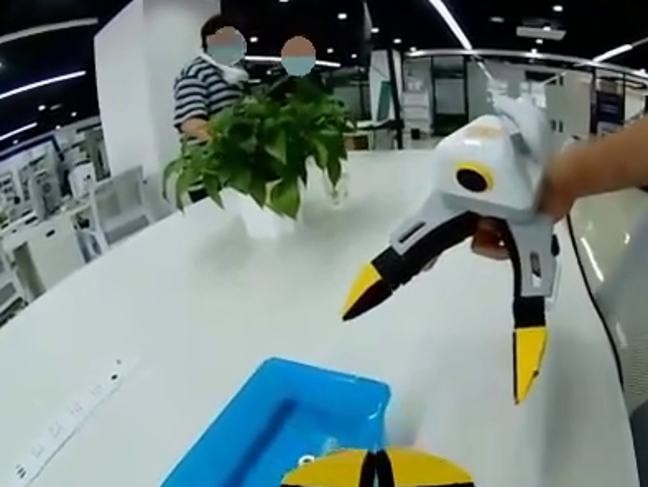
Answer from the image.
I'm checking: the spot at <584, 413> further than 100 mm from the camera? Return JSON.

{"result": true}

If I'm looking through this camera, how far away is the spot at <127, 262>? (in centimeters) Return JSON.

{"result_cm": 79.9}

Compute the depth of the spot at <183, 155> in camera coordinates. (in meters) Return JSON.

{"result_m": 0.658}

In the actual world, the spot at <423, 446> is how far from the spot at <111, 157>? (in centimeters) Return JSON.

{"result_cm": 376.7}

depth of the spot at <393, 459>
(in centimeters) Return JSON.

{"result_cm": 9.1}

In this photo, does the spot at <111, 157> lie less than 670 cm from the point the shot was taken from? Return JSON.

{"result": true}

